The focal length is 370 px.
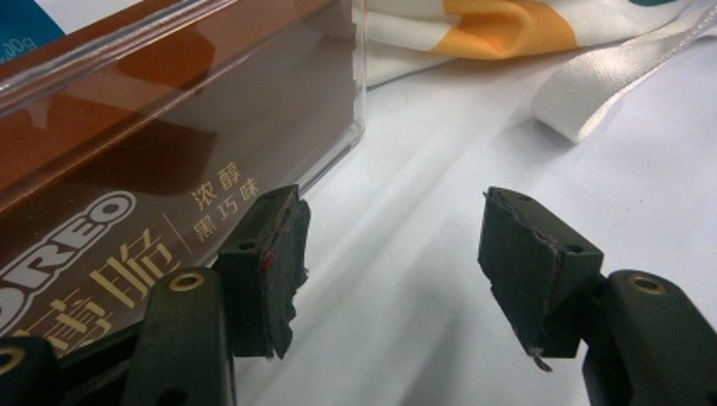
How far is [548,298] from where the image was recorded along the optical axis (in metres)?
0.068

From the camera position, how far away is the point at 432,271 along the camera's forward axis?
0.124m

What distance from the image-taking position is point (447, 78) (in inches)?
7.40

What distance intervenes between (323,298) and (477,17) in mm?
138

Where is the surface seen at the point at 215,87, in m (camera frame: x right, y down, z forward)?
(-0.035, -0.029, 0.091)

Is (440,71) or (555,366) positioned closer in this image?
(555,366)

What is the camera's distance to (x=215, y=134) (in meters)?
0.097

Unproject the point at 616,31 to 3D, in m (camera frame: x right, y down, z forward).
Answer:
(0.135, -0.090, 0.190)

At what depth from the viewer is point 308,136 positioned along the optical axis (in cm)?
13.1

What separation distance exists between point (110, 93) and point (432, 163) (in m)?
0.114

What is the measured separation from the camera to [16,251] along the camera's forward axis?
7.1 centimetres

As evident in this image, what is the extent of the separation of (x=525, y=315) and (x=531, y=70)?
6.24 inches

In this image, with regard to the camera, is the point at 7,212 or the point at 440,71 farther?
the point at 440,71

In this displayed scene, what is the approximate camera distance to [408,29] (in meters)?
0.163

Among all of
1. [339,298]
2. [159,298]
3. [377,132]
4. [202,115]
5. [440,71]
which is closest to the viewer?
[159,298]

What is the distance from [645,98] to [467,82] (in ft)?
0.281

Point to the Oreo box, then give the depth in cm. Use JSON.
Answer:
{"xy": [159, 153], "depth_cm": 8.6}

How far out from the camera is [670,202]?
14.1 centimetres
